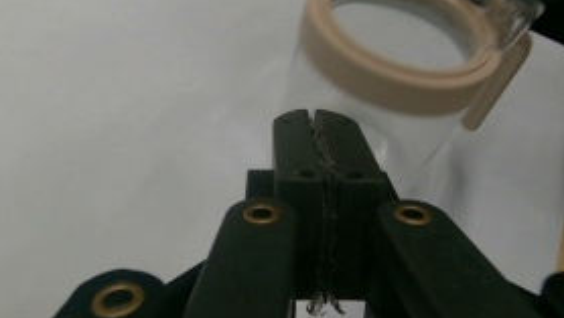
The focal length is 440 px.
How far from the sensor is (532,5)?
0.174m

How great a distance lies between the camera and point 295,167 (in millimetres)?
90

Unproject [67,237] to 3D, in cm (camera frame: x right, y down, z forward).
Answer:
(-9.4, 3.5, 19.3)

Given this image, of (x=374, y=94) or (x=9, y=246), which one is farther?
(x=9, y=246)

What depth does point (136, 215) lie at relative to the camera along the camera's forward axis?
8.08 inches

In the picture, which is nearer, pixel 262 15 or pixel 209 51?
pixel 209 51

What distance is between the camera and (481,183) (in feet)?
0.834

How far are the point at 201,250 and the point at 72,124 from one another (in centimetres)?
10.0

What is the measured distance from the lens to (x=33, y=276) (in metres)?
0.181

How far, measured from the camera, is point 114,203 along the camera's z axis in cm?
20.7

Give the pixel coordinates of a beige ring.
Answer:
(400, 47)

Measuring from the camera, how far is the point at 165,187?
8.56 inches

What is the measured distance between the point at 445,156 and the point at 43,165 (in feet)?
0.716

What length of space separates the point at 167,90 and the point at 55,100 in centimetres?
6.0

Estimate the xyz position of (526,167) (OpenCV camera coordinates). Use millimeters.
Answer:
(151, 5, 270)

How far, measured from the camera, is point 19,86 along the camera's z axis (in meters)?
0.241

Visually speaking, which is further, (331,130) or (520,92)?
(520,92)

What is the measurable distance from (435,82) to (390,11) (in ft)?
0.187
